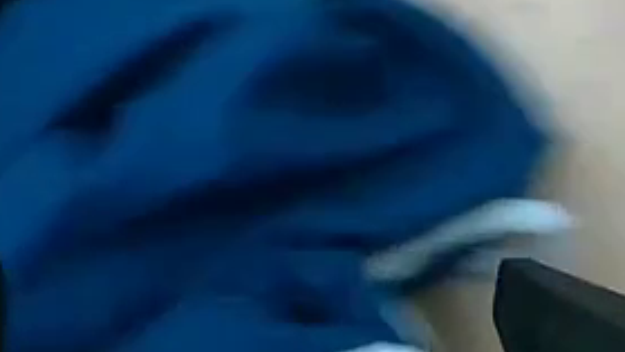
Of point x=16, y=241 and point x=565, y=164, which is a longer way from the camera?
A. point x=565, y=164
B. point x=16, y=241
A
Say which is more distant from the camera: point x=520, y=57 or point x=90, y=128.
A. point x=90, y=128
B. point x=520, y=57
B
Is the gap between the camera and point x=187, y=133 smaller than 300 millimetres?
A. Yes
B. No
A
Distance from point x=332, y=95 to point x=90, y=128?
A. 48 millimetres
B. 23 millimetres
A
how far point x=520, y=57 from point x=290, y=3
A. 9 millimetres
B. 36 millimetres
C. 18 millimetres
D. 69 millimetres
D
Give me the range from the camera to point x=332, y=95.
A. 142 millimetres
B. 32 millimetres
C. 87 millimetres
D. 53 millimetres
A
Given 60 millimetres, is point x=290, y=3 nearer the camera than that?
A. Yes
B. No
B
